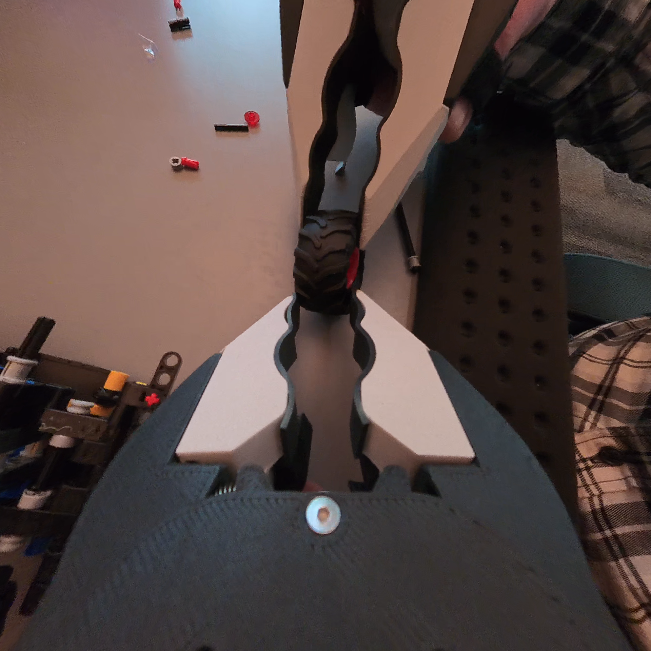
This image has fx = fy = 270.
Estimate the distance from the camera to the spot at pixel (27, 274). Report lengths in centimeters. Tell me briefly.
It's 15.6 centimetres away.
How far from the camera would you say the spot at pixel (474, 556) is in centimeters? Tell me briefly.
About 4.4 centimetres from the camera.
In this photo, does the spot at pixel (457, 339) lie less than 25 centimetres from the point the shot was taken from? (Y/N)
Y
Let me know the depth of the spot at pixel (535, 630). Report lengths in centimeters. Tell me briefly.
The spot at pixel (535, 630) sits about 3.8 centimetres away.
